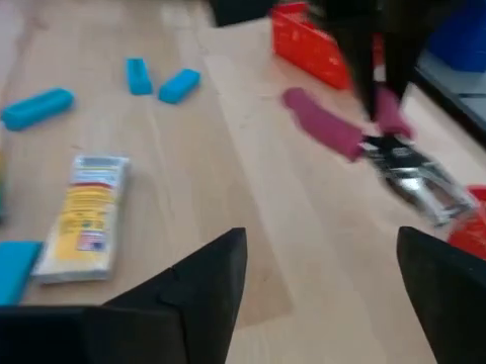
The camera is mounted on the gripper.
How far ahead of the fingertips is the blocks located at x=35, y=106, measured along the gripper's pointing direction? About 18.6 centimeters
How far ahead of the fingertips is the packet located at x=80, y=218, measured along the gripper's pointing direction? About 8.6 centimeters
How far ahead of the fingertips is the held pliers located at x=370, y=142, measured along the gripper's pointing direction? About 8.3 centimeters
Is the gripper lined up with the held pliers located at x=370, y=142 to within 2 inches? Yes
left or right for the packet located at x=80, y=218 Left
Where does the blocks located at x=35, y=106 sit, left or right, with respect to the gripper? Left
